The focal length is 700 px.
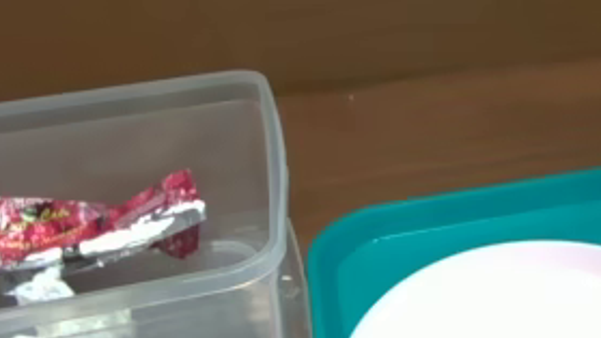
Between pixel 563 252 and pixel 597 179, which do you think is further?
pixel 597 179

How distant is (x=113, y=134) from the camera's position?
0.400 meters

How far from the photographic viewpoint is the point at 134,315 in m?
0.240

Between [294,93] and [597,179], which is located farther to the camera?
[294,93]

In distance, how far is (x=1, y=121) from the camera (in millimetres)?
394

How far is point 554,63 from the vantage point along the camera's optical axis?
1.997ft

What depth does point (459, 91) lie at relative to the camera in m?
0.581

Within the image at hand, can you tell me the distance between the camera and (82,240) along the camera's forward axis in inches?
15.11

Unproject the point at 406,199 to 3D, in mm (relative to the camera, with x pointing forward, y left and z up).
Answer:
(417, -64, -18)

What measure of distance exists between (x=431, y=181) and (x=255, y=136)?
0.440 ft

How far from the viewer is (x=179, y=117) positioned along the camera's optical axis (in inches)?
15.60

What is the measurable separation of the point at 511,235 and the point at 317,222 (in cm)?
12.2

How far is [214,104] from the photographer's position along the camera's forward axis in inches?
15.41

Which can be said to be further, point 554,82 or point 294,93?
point 294,93

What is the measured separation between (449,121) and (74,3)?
1.031 feet

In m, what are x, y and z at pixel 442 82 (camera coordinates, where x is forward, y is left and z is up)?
(0.603, -0.125, 0.075)

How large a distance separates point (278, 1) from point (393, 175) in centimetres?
19.7

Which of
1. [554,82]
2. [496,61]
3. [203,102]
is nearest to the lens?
[203,102]

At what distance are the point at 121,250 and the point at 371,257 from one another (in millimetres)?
133

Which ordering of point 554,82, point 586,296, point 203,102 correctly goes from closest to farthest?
1. point 586,296
2. point 203,102
3. point 554,82

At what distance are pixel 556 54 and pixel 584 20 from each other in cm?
3.9

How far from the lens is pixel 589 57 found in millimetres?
608

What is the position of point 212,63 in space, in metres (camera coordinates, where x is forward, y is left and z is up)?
(0.617, 0.072, 0.090)
